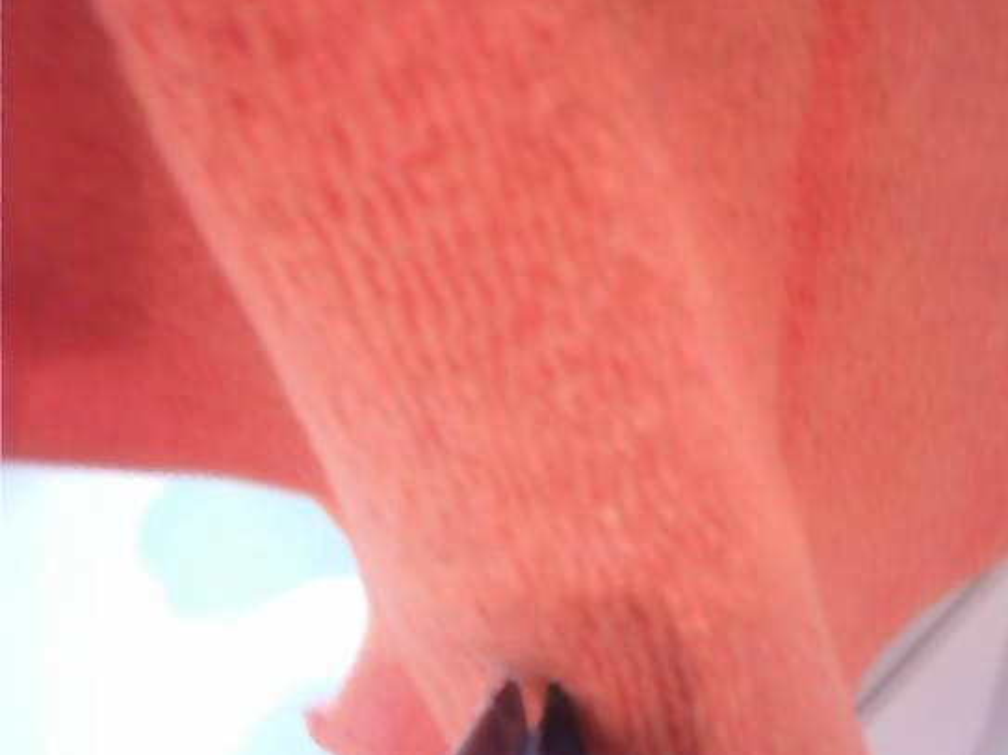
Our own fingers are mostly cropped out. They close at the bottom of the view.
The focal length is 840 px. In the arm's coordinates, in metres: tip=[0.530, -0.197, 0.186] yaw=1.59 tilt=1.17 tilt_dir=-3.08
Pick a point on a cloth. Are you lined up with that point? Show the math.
Cloth: at (856, 195)
Where the gripper would land if it went straight down: (527, 719)
Error right in the image ≈ 0.043 m
Error up in the image ≈ 0.067 m
Image right, in the arm's axes = (cos(yaw), sin(yaw)) = (cos(1.59), sin(1.59)) = (-0.019, 1.000)
Image up, in the arm's axes = (-sin(yaw), cos(yaw)) = (-1.000, -0.019)
Move = error right × image right + error up × image up = 0.043 × (-0.019, 1.000) + 0.067 × (-1.000, -0.019) = (-0.068, 0.042) m
Goal = tip + move = (0.530, -0.197) + (-0.068, 0.042) = (0.462, -0.155) m
Length of the move = √((-0.068)² + 0.042²) = 0.080 m
Lined up (within 0.02 m)? 0.080 ≥ 0.02, so no
